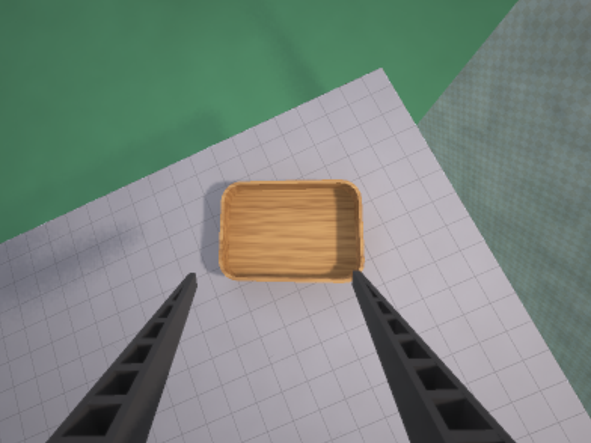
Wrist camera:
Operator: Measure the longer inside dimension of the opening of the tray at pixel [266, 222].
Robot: around 0.195 meters
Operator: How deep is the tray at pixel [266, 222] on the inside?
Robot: around 0.037 meters
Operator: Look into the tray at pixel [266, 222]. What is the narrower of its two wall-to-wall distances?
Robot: around 0.136 meters
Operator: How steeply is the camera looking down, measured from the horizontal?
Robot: around 82°
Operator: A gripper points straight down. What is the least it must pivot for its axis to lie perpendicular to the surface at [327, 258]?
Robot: around 0°
